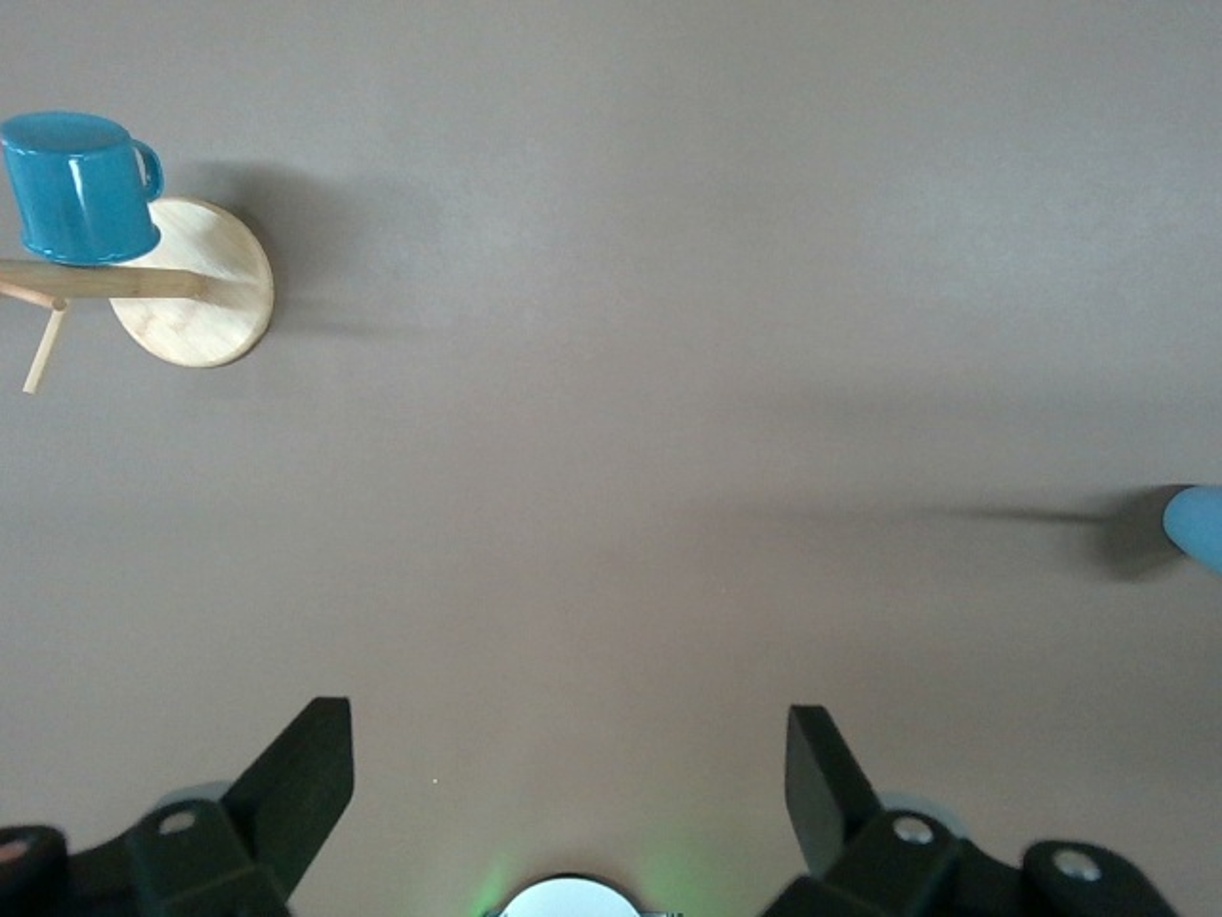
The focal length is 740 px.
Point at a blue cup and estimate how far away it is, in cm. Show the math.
Location: (86, 180)
Edge pixels: (81, 113), (81, 264)
Apparent size = 264 - 113 = 151 px
Real size ≈ 9.2 cm
Distance = focal length * real size / apparent size = 740 * 9.2 / 151 = 45.1 cm
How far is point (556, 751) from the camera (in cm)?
67.7
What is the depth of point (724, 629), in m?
0.649
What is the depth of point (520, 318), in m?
0.594
